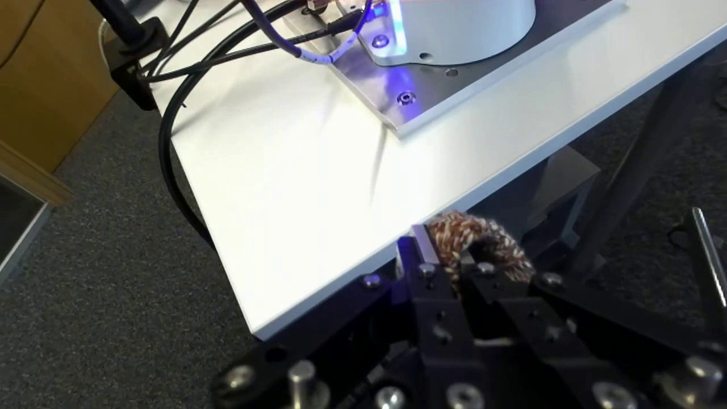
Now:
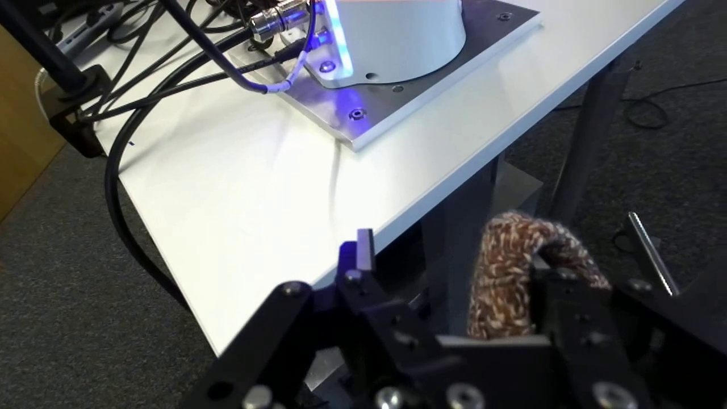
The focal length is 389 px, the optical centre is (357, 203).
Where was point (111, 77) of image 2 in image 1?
[169, 31]
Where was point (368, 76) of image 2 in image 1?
[422, 56]
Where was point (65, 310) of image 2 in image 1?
[123, 238]
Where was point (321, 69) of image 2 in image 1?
[374, 44]
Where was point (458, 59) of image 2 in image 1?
[523, 43]
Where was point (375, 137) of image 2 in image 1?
[423, 123]
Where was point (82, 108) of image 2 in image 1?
[140, 63]
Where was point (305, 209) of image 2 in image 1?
[344, 194]
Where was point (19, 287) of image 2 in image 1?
[85, 212]
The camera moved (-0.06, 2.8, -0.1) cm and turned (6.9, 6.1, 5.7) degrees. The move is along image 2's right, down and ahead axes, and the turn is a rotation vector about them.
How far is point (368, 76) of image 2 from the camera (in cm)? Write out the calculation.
Same point in image 1: (422, 56)
Lens distortion: small
Without the rotation = (422, 56) rotated by (-6.9, -6.1, -5.7) degrees = (367, 105)
Shift in y = 105 - 76 = 29 px
Pixels from centre = 105 - 203 = -98 px
Depth = (focal length · move down - pixels from centre · move ahead) / shift = (389 · 2.8 - (-98) · (-0.1)) / 29 = (1089.2 - 9.8) / 29 = 1079.4 / 29 = 37.2 cm
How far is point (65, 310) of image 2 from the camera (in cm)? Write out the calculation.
Same point in image 1: (123, 238)
Lens distortion: small
Without the rotation = (123, 238) rotated by (-6.9, -6.1, -5.7) degrees = (64, 318)
Shift in y = 318 - 310 = 8 px, too small to triangulate
Depth by eye ≈ 124.4 cm
